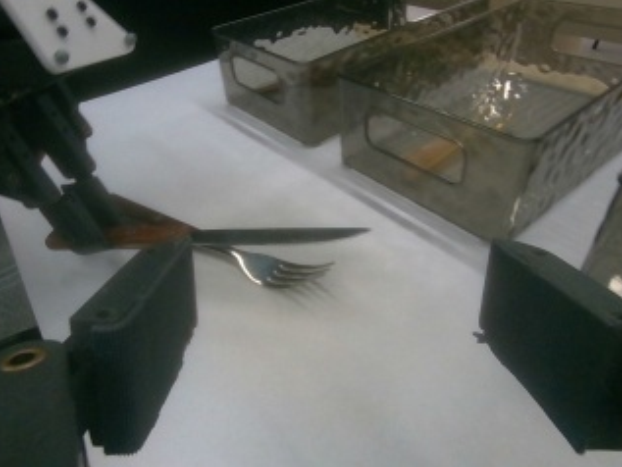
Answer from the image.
The image puts point (407,250) at a depth of twenty-eight centimetres.
The image puts point (210,377) at a depth of twenty-two centimetres.
Of point (464,446) and point (67,195), the one farther from the camera is point (67,195).
The camera sees point (395,324) at a depth of twenty-three centimetres.
distance from point (371,195) to point (407,250) is roughly six centimetres
Point (371,195) is at a depth of thirty-two centimetres.
